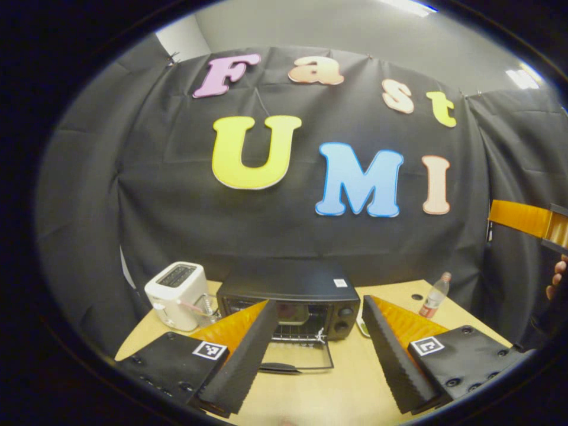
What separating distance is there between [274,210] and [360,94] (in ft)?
2.36

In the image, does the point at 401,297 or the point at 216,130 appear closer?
the point at 401,297

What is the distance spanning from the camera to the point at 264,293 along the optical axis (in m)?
0.40

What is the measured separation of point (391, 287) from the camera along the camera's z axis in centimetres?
68.0

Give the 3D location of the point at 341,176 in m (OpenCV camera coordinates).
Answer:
(0.220, -0.166, 0.702)

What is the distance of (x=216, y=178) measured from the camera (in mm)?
708

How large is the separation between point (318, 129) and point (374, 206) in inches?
16.81

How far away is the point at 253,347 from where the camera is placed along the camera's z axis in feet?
0.27

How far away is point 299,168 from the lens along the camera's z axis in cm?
70.8

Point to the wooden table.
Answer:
(343,390)

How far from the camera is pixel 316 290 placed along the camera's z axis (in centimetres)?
42.1

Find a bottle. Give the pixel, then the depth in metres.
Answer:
[433, 294], 0.393 metres

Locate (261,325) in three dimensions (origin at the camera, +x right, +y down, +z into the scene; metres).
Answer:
(-0.018, 0.083, 0.105)

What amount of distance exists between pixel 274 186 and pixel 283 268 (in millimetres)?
342

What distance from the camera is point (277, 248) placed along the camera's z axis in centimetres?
73.0

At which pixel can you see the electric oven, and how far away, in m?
(289, 302), 0.385 m

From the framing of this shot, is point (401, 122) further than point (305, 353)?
Yes

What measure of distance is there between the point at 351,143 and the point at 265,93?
47.0 centimetres

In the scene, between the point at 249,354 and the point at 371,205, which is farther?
the point at 371,205

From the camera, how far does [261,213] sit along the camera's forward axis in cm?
71.9

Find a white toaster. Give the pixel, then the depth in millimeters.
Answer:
(176, 287), 448 millimeters
